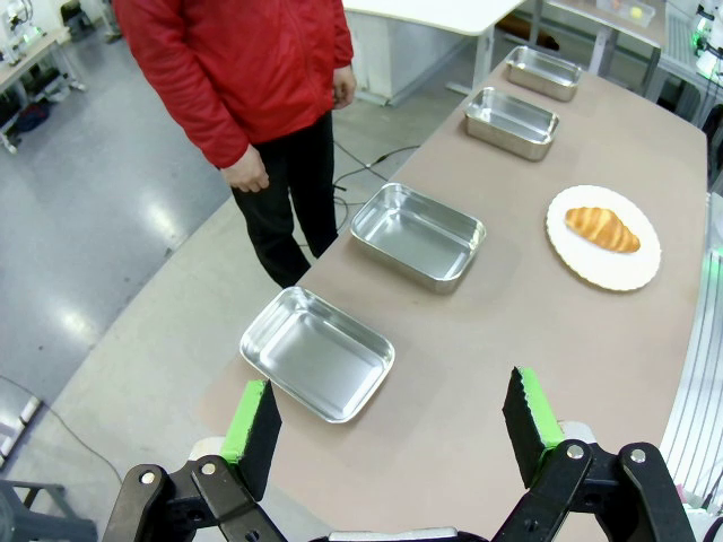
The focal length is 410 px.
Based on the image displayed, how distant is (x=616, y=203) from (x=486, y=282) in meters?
0.321

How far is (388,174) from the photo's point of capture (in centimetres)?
199.1

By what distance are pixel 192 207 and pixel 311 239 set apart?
894mm

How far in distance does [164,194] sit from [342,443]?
2034 millimetres

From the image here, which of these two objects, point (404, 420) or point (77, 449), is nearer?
point (404, 420)

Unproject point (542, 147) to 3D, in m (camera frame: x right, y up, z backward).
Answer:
(0.341, 0.245, -0.697)

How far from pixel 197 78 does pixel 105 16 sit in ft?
18.005

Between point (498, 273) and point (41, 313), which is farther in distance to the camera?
point (41, 313)

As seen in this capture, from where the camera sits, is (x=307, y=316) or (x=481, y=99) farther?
(x=481, y=99)

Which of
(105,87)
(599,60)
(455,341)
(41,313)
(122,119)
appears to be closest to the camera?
(455,341)

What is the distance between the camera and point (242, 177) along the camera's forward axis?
31.27 inches

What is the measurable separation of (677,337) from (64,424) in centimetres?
213.2

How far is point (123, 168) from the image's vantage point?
7.450 feet

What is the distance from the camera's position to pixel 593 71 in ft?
5.076

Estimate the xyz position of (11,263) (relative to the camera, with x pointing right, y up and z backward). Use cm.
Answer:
(-226.5, 8.7, -195.5)

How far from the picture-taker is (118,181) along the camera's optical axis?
2207mm

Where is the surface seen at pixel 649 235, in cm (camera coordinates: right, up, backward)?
(51.6, 7.5, -60.9)

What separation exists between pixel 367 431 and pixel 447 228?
12.88 inches

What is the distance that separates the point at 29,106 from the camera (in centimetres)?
295.3

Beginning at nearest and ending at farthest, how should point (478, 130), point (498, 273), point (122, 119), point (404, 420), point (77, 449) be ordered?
point (404, 420), point (498, 273), point (478, 130), point (77, 449), point (122, 119)

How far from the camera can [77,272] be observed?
1.861m

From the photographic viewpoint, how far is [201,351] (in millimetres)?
1576

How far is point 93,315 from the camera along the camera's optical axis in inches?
67.34
